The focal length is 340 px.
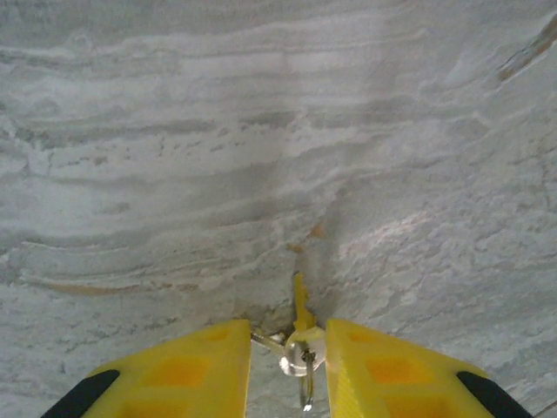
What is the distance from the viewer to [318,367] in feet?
0.353

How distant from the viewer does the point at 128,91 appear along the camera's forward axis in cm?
7.9

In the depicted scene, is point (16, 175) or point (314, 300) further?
point (314, 300)

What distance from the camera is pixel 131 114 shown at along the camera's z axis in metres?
0.080

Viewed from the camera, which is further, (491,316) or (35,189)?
(491,316)

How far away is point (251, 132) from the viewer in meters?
0.086

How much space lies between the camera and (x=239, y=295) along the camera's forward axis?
0.097 meters

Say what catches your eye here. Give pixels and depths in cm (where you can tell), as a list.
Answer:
- small yellowish metal key [301, 306]: 10.1 cm
- thin wire ring [307, 387]

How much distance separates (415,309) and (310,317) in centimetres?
3.5

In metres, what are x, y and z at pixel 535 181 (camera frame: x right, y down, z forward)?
(0.077, -0.009, 0.103)

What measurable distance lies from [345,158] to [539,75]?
60 mm

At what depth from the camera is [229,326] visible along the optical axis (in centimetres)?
8.4

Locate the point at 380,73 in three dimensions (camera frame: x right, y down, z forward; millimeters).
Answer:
(25, -35, 87)

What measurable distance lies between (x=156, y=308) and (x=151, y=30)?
70mm

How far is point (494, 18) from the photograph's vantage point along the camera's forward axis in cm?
8.8

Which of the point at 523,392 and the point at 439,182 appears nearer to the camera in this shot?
the point at 439,182

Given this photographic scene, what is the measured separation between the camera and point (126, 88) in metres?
0.078
